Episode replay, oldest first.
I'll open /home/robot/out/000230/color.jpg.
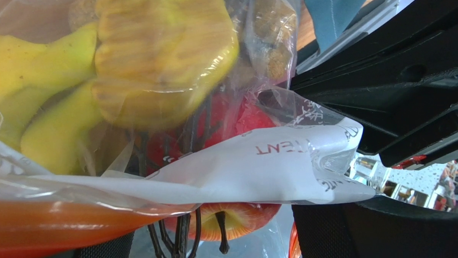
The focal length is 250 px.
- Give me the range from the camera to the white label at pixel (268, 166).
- Depth: 7.7 cm.
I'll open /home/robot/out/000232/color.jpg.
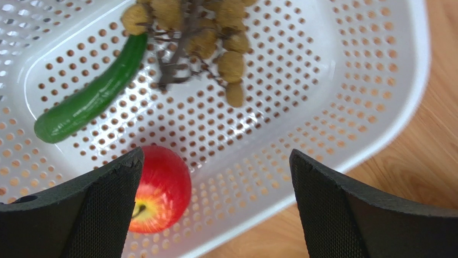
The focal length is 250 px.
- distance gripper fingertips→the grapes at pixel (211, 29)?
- approx 11.2 cm
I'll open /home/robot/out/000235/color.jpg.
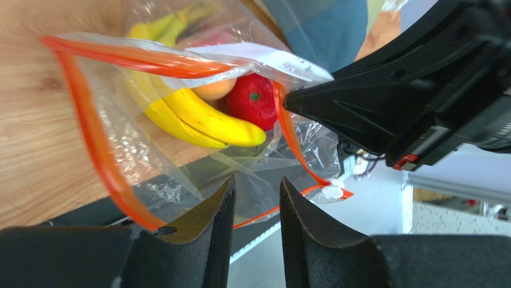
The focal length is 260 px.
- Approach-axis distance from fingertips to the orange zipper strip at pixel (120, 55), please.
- 3.3 cm more.
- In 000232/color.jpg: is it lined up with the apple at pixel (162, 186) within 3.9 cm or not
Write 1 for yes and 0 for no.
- 0
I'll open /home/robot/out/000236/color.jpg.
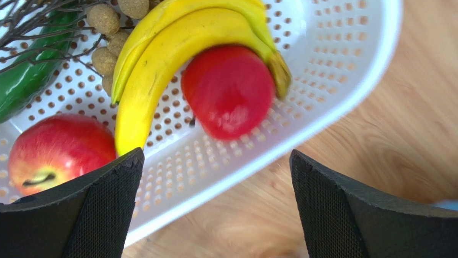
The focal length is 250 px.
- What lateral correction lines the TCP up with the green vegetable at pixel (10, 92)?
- About 17.4 cm to the left.
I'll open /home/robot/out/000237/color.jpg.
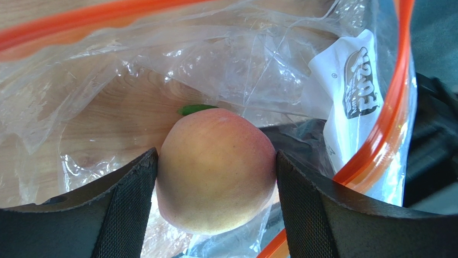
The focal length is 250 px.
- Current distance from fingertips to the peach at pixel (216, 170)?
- I'd put it at 2.0 cm.
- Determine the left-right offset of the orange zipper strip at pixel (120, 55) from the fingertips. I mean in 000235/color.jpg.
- I'd say 6.8 cm to the left.
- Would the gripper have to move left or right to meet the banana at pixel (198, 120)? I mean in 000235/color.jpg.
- Left.
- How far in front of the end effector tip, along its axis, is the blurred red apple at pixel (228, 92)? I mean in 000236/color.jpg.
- That'd be 5.5 cm.
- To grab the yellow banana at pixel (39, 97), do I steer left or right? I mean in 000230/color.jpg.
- Left.
